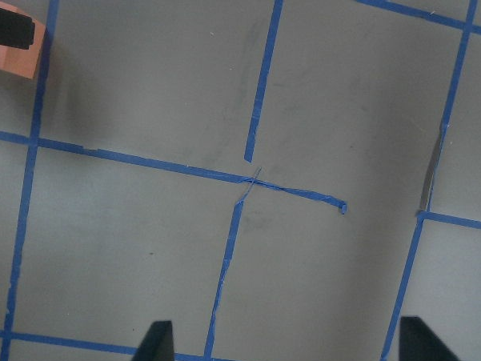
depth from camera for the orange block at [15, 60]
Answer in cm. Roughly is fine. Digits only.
37
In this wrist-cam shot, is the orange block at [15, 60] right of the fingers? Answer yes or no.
no
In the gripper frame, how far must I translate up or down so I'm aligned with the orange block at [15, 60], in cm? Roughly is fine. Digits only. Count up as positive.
+17
